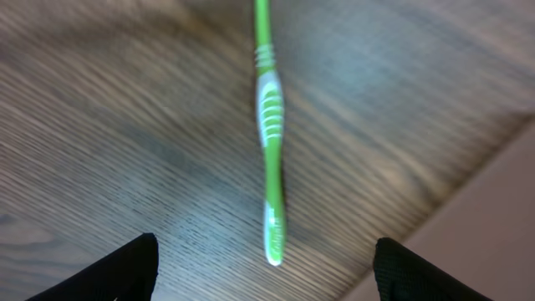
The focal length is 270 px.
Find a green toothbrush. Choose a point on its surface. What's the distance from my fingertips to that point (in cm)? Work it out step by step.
Where the fingertips would meet: at (265, 247), depth ≈ 9.5 cm
Green toothbrush: at (270, 103), depth ≈ 13.9 cm
Ahead = object depth - fingertip depth = 13.9 - 9.5 = 4.4 cm
Right of the fingertips ≈ 0.2 cm
Down from the fingertips ≈ -5.8 cm
Total distance = √(ahead² + right² + down²) = √(4.4² + 0.2² + (-5.8)²) = 7.3 cm
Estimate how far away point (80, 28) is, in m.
0.137
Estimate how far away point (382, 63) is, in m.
0.145
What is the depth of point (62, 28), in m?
0.137
